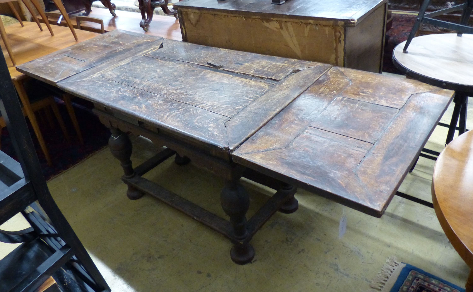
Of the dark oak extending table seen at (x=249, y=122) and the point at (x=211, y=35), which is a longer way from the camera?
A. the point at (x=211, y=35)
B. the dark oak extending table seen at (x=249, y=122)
A

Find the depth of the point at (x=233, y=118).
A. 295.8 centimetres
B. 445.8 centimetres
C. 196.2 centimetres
C

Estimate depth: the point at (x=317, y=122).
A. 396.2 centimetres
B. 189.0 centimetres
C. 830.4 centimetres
B

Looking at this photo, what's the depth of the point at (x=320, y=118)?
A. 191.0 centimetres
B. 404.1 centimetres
A

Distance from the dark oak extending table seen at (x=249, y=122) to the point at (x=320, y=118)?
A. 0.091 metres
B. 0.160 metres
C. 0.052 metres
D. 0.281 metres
D

